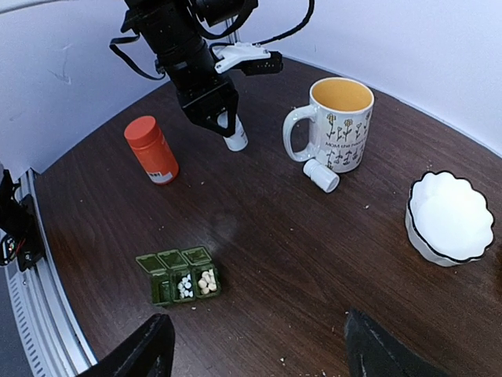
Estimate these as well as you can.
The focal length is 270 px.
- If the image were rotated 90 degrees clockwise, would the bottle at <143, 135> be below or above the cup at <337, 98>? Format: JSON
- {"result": "above"}
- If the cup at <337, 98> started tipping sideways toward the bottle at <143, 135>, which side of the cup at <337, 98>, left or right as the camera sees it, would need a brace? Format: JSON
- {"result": "left"}
